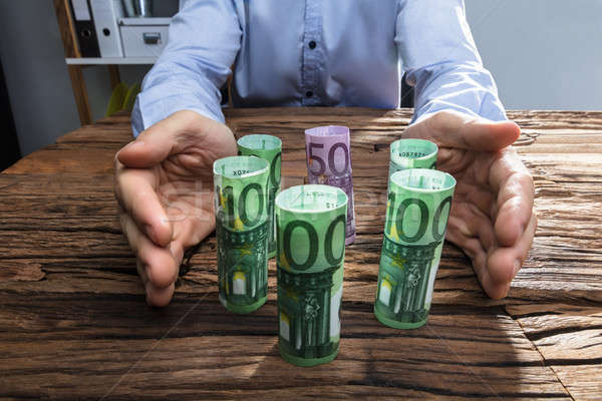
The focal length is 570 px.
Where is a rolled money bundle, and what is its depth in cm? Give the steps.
Pixel: (310, 271)
Endpoints: (308, 365), (310, 184)
Apparent size = √((310 - 308)² + (365 - 184)²) = 181 px
Real size ≈ 9.0 cm
Depth = focal length · real size / apparent size = 570 · 9.0 / 181 = 28.3 cm
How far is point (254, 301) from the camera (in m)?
0.316
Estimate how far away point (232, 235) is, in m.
0.318
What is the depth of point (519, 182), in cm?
33.8
